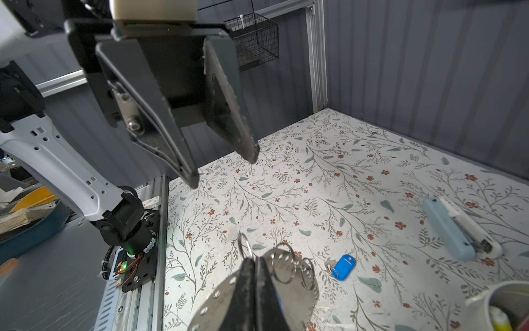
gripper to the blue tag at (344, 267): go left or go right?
It's right for the blue tag at (344, 267).
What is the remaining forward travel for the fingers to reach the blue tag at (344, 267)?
The blue tag at (344, 267) is 145 millimetres ahead.
